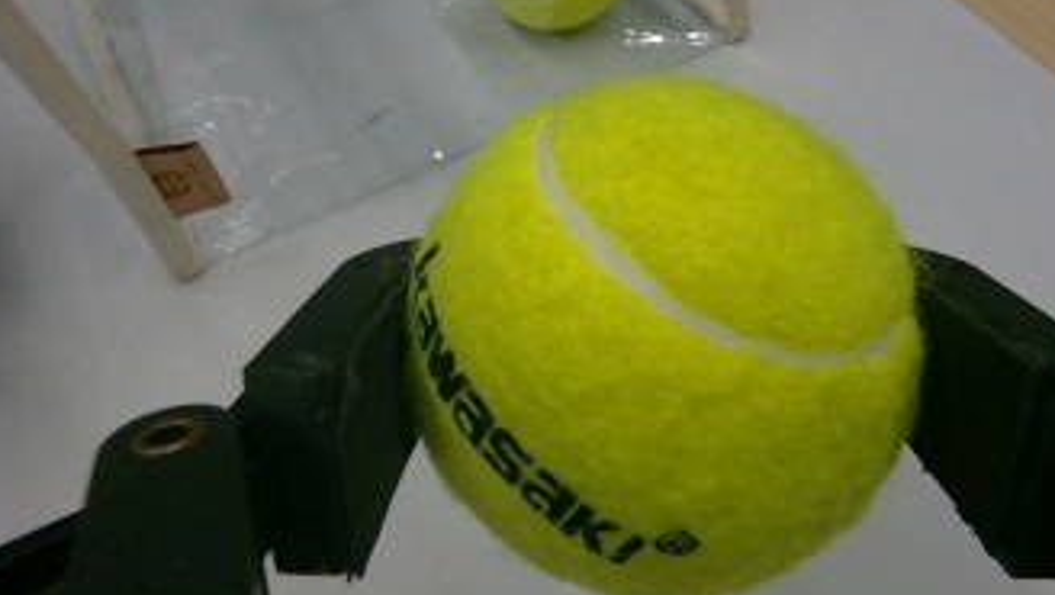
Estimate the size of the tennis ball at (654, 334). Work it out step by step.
True size: about 5.9 cm
Opposite edges: (440, 206), (887, 474)
Size in the image = sqrt((887 - 440)^2 + (474 - 206)^2) = 521 px
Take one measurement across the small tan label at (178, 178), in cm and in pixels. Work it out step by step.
True size: about 1.9 cm
Opposite edges: (159, 192), (207, 159)
Size in the image = sqrt((207 - 159)^2 + (192 - 159)^2) = 58 px
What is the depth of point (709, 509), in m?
0.069
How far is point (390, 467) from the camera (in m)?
0.081
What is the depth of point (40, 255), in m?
0.249
